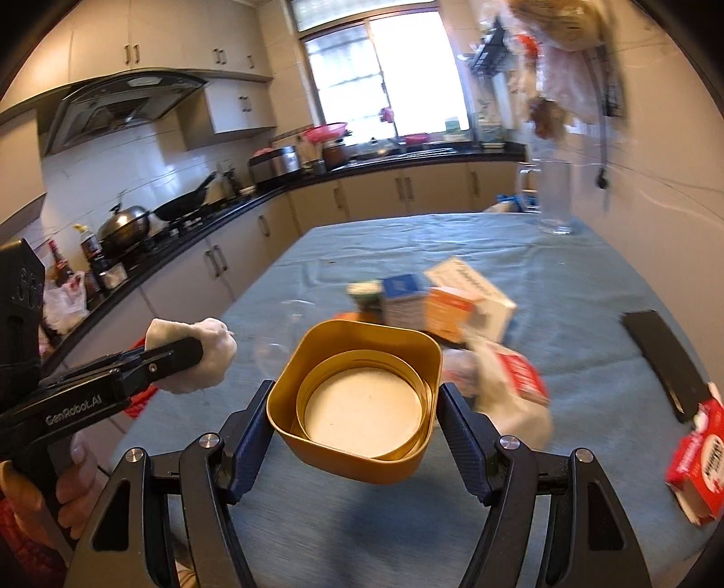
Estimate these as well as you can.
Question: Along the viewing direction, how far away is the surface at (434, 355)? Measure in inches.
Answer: 4.8 inches

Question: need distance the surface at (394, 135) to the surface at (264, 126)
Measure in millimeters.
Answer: 991 millimeters

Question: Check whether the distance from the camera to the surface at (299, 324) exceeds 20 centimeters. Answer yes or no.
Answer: yes

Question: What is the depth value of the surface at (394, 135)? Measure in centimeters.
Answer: 172.6 centimeters

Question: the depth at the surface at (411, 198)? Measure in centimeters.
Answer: 145.8 centimeters

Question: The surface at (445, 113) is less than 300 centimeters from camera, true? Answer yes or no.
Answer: yes

